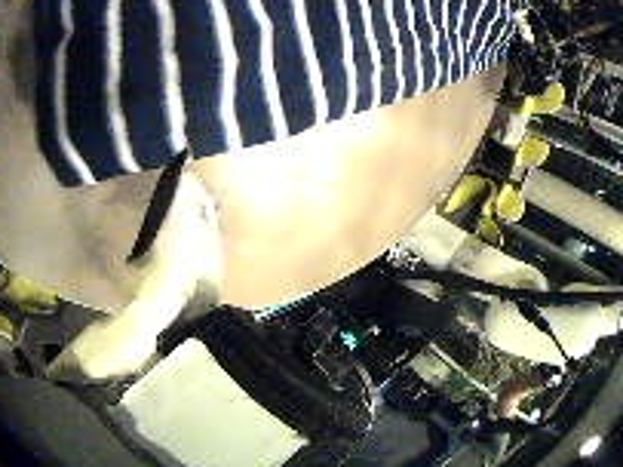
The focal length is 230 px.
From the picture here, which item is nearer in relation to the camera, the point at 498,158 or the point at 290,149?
the point at 290,149

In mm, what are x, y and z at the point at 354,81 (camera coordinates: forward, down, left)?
(129, -97, -30)

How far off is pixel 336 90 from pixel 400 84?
72 millimetres

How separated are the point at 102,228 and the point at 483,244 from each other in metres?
0.530

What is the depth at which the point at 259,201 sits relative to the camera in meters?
0.172

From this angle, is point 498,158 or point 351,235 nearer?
point 351,235

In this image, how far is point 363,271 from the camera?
1.688 ft

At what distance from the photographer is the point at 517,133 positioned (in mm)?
2557

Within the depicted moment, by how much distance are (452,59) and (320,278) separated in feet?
0.957

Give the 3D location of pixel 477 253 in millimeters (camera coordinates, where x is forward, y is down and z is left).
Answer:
(386, 60, -295)

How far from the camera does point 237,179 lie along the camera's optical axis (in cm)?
15.1

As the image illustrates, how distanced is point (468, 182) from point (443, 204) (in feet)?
1.270

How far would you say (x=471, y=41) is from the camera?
0.170 meters

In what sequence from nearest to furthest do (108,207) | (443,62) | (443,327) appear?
(108,207), (443,62), (443,327)

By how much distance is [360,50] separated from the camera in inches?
4.59

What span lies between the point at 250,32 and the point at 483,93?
0.396m

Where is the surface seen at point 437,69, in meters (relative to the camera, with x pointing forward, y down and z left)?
(0.167, -0.146, -0.127)

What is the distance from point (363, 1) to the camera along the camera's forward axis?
0.310 ft

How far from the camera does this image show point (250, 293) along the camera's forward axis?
243 mm

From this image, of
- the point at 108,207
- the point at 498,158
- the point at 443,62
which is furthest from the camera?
the point at 498,158

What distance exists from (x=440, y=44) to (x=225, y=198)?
9.31 inches

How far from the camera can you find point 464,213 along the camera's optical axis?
3.236 meters

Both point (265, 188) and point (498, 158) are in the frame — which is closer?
point (265, 188)
